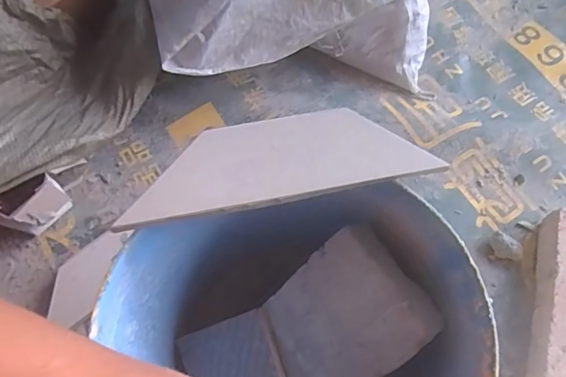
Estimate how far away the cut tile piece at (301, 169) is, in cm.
30.3
